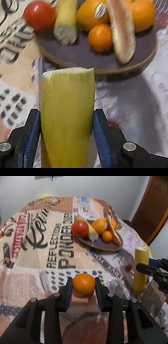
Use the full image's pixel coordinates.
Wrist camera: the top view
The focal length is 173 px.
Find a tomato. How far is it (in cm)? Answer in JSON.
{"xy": [39, 15], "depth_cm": 22.9}
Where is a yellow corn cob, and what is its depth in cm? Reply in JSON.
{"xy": [67, 125], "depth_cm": 10.5}
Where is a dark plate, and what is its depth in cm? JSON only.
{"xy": [142, 52], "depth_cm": 21.8}
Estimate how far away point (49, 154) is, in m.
0.107
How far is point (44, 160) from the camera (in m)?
0.110
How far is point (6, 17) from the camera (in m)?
0.344
